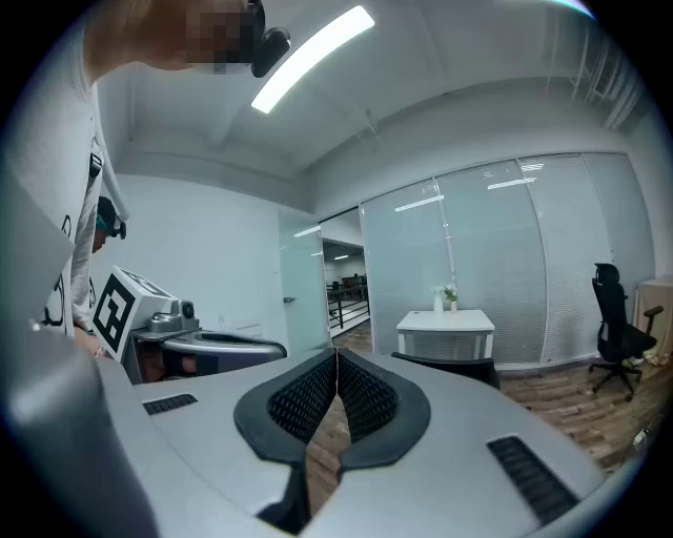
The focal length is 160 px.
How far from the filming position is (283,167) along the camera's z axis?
2.214 meters

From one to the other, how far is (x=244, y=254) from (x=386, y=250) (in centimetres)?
171.0

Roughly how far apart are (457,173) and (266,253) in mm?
2447

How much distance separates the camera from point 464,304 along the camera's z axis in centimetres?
139.4

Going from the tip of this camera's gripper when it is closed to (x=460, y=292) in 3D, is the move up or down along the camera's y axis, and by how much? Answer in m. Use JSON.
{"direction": "down", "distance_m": 0.218}

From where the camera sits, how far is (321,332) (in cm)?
240.9

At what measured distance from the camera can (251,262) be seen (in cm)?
173.5

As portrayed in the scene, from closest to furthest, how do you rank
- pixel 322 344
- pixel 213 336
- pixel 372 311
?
1. pixel 213 336
2. pixel 372 311
3. pixel 322 344

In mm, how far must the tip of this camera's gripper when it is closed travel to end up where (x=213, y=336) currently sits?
138

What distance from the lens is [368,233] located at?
6.813ft

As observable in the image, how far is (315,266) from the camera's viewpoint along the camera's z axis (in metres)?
2.493

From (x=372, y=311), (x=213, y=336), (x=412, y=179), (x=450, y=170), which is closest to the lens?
(x=213, y=336)

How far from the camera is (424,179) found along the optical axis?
1.592 metres

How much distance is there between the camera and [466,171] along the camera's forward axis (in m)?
1.300

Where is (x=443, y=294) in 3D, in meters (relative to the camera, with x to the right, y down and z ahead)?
(1.067, 0.282, 1.430)

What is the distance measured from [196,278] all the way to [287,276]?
1097 mm

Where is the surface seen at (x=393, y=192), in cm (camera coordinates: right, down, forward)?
(70.5, -94.2, 184.3)

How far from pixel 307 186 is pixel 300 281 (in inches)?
65.03

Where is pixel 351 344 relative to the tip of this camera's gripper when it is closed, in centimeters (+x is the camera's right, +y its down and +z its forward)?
(24.4, 128.9, 248.6)

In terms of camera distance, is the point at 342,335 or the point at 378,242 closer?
the point at 378,242

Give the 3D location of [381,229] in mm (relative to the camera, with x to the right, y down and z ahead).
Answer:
(554, -483, 1973)

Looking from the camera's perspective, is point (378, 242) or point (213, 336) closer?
point (213, 336)

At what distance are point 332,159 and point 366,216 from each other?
1.247 metres

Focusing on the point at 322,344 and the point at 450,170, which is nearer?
the point at 450,170

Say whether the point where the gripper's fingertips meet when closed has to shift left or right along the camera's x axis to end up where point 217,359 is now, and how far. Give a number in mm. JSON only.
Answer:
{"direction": "left", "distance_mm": 83}

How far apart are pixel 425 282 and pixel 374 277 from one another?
2.076 ft

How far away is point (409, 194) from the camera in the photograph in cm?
172.9
